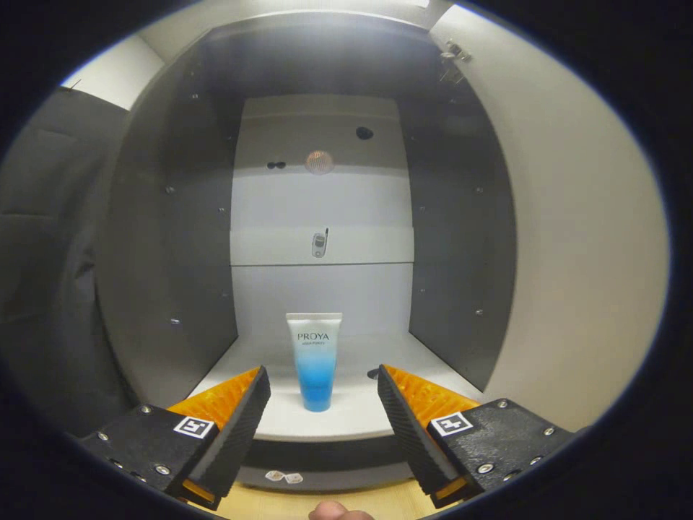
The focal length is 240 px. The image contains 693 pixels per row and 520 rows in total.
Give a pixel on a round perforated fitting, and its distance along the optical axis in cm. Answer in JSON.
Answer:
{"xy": [319, 162], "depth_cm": 39.8}

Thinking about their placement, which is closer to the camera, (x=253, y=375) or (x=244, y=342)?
(x=253, y=375)

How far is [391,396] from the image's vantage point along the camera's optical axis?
0.360ft

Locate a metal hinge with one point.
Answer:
[455,54]

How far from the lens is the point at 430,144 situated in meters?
0.319

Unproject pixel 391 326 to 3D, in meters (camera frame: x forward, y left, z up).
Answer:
(0.421, -0.086, -0.140)

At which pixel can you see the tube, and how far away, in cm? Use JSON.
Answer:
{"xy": [314, 360], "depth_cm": 18.6}

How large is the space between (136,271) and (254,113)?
1.422 feet

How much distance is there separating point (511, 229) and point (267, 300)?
375 millimetres

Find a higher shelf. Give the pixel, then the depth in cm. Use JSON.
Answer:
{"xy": [321, 249], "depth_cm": 39.6}

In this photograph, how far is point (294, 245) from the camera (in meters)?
0.391

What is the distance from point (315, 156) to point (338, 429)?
0.467 metres

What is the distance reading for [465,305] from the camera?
266mm

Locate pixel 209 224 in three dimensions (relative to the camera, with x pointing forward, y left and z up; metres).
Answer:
(0.302, 0.198, 0.061)

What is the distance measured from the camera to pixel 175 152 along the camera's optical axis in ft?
0.627

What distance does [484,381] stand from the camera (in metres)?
0.201

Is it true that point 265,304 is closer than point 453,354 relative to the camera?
No

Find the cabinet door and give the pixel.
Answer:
(581,238)

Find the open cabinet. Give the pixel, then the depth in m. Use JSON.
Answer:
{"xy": [198, 217], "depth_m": 0.269}

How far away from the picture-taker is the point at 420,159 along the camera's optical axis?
362 millimetres

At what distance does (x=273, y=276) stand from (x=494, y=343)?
1.132 feet

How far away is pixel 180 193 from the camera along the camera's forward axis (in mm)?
218

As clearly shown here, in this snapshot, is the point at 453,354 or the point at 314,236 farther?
the point at 314,236
